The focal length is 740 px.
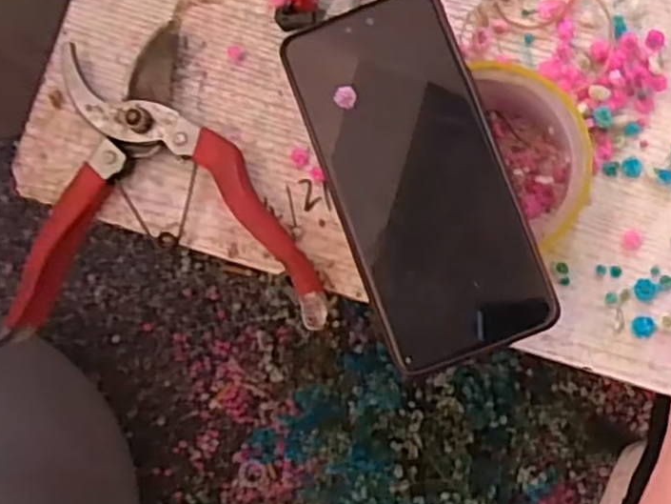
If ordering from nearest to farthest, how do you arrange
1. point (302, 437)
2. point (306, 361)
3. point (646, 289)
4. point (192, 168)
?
point (646, 289) < point (192, 168) < point (302, 437) < point (306, 361)

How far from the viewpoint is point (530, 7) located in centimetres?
37.9

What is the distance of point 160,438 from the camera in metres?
1.034

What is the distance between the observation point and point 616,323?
0.349m

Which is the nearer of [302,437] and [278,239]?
[278,239]

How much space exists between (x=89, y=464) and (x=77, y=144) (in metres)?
0.449

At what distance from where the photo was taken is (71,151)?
427 millimetres

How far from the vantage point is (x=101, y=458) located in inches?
31.97

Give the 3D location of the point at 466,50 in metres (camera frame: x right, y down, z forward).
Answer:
(0.069, -0.105, 0.384)

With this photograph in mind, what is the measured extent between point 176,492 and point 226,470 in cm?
7.1

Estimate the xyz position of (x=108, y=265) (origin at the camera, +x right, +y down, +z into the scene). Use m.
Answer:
(-0.308, 0.020, 1.095)

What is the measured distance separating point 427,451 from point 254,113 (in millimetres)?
557

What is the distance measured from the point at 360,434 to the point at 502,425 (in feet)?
0.587

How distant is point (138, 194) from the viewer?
0.409 metres

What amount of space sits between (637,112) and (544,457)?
0.628m

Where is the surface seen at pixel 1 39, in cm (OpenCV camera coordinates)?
(-33.7, -21.8, 83.8)

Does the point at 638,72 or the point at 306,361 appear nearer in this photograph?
the point at 638,72

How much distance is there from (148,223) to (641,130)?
258 millimetres

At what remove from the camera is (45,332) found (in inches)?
42.57

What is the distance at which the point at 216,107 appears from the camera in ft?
1.345

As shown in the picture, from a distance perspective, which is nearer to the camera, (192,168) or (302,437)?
(192,168)

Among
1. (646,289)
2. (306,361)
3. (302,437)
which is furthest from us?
(306,361)

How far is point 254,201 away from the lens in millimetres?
380
